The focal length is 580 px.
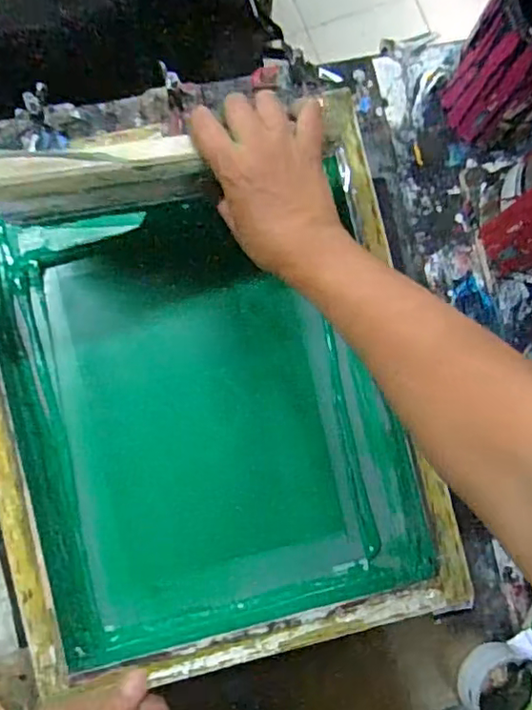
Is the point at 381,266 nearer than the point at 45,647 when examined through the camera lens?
Yes

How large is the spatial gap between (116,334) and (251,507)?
21.7 cm

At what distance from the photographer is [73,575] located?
1.738ft

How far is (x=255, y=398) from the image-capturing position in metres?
0.583

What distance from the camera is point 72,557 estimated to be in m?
0.532

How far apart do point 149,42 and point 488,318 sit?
2.955 ft

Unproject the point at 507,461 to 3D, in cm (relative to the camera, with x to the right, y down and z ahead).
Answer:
(13.0, 5.8, 30.2)

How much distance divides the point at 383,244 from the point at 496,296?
135 mm

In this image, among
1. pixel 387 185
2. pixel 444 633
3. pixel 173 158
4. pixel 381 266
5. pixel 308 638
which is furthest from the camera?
pixel 387 185

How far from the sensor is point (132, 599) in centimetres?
53.5

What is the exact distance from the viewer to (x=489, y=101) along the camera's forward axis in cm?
58.2

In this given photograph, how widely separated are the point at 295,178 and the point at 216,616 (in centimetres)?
39.8

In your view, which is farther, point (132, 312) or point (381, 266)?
point (132, 312)

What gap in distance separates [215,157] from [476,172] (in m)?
0.315

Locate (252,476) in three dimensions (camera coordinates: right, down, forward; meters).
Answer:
(-0.014, 0.124, 0.574)

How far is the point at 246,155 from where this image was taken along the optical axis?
0.433 meters

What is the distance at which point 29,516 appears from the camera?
0.506 metres

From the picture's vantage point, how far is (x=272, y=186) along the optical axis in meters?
0.431

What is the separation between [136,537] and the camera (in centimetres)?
55.0

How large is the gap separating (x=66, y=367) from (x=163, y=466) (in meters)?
0.135

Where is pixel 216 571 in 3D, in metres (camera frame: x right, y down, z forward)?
(-0.048, 0.214, 0.549)

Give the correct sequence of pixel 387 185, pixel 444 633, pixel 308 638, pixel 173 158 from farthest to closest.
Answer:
pixel 387 185, pixel 444 633, pixel 308 638, pixel 173 158

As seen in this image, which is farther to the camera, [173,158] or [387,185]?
[387,185]
